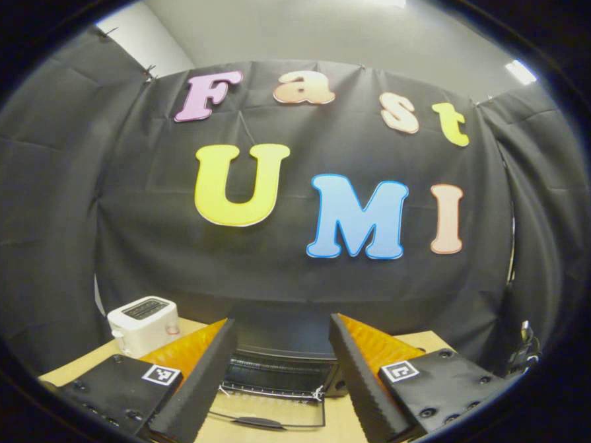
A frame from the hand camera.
> Relative to the camera, is the surface at (418, 302) nearer than the white toaster at (143, 325)?
no
> Say how far the white toaster at (143, 325) is from the surface at (161, 203).
20.0 inches
> Tell me how far into the scene the surface at (178, 217) sits, measured from the camera.
26.8 inches
> Depth to the surface at (345, 88), please.
27.9 inches
> How far is the surface at (161, 203) from where the picture was taken?
26.8 inches
